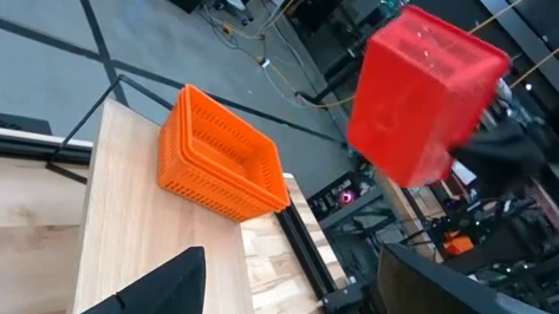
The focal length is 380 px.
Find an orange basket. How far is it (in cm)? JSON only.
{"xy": [220, 167], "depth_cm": 39.4}
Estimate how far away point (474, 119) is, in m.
0.340
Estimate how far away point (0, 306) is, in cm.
37.3
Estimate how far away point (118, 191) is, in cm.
36.9
